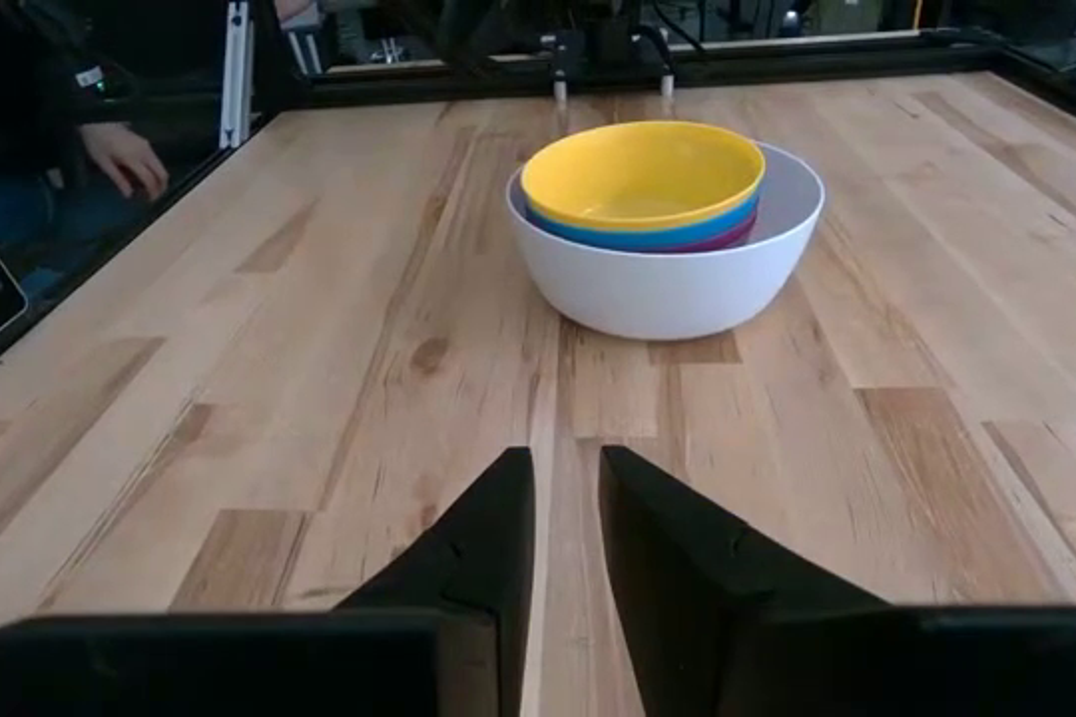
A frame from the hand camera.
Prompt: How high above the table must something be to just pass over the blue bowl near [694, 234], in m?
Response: 0.068 metres

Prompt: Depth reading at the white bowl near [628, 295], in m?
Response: 0.301 metres

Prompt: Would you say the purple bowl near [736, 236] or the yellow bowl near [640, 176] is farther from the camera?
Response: the yellow bowl

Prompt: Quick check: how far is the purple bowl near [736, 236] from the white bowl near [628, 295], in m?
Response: 0.057 metres

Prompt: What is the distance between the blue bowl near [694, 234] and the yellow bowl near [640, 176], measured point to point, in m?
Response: 0.103 metres

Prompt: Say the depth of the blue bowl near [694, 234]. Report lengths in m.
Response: 0.287 metres

